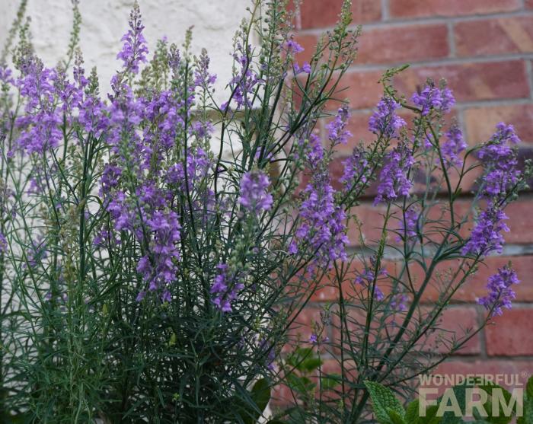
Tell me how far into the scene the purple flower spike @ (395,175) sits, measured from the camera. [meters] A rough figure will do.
1.11 meters.
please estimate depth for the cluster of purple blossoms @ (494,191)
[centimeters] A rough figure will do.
112 centimeters.
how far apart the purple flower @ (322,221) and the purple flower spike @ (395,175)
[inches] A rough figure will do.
5 inches.
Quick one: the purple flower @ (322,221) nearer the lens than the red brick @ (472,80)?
Yes.
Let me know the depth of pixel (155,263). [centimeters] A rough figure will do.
98 centimeters.
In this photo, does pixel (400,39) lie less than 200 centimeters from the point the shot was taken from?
Yes.
